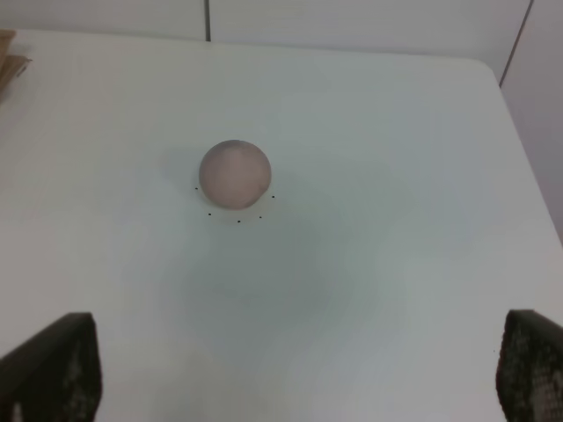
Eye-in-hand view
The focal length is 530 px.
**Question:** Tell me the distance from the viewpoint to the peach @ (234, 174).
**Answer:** 478 mm.

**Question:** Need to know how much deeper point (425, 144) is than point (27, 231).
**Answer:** 108 mm.

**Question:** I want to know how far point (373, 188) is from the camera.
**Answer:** 538 mm.

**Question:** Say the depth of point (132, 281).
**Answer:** 450 mm.

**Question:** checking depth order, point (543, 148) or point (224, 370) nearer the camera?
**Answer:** Point (224, 370).

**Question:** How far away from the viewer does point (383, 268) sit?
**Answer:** 473 mm.

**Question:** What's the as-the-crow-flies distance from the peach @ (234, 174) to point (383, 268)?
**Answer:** 157 mm.

